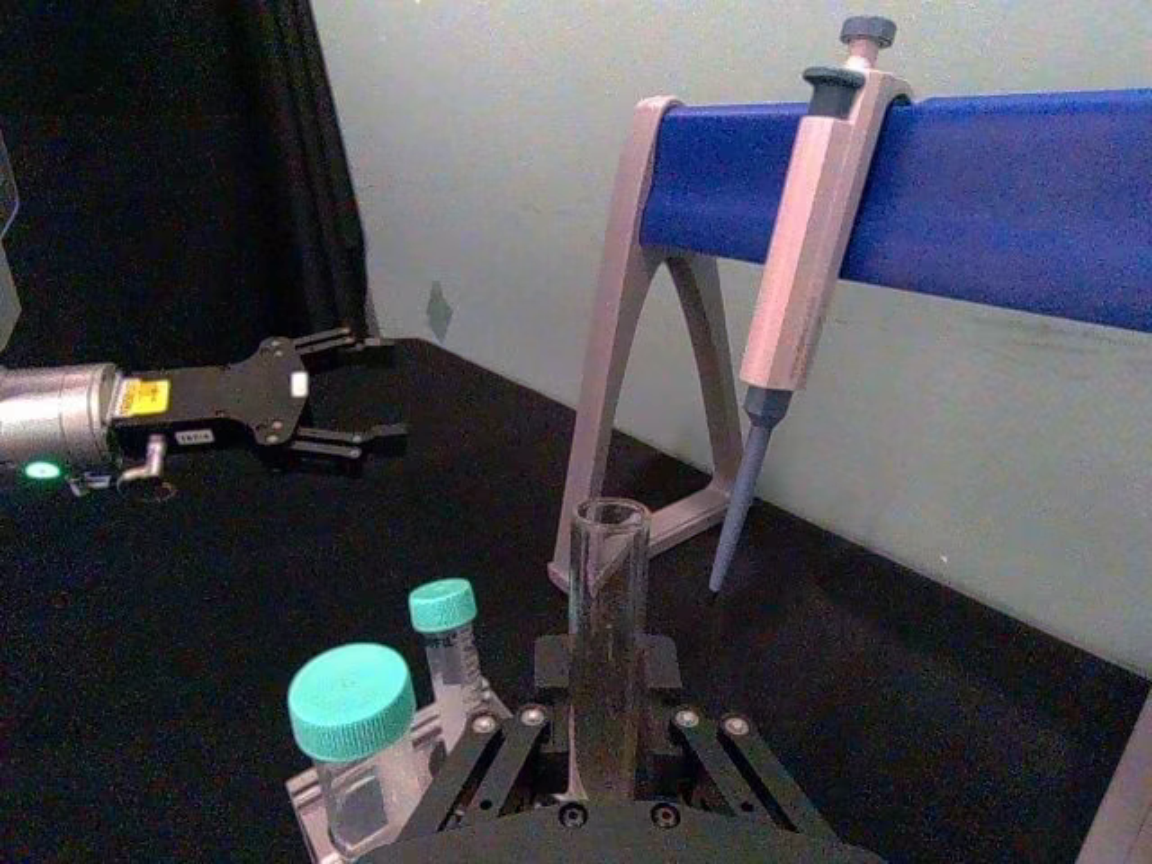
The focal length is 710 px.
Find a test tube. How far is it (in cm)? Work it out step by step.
Location: (605, 692)
Endpoints: (571, 648), (641, 650)
Size in pixels = √((641 − 571)² + (650 − 648)²) = 70 px
Actual size ≈ 1.4 cm
Depth = focal length × actual size / size in pixels = 710 × 1.4 / 70 = 14.2 cm
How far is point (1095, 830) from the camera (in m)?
0.220
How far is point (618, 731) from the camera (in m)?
0.143
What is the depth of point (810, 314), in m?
0.270
